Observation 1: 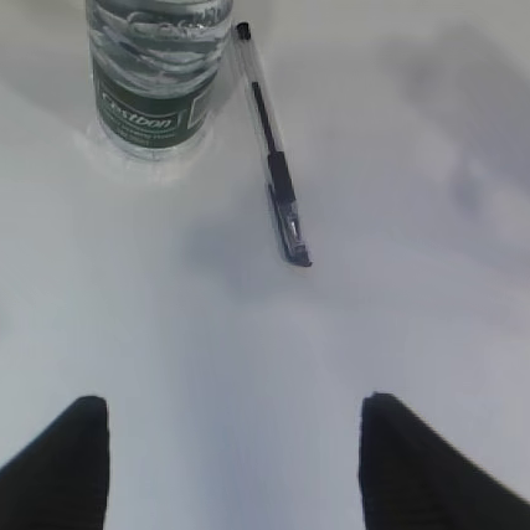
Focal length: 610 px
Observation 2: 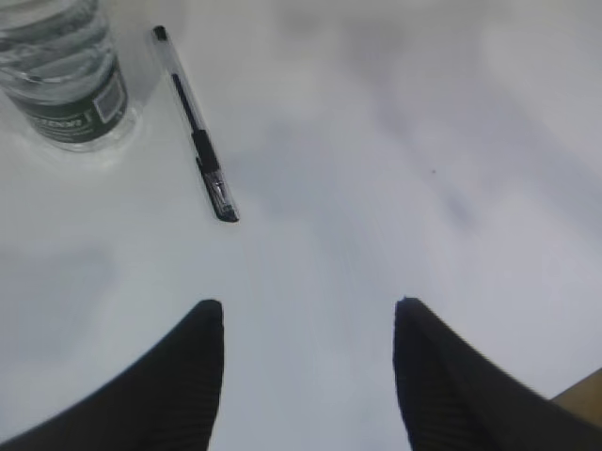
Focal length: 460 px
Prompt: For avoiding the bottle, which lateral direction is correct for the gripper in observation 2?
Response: right

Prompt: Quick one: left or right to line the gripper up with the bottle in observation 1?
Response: left

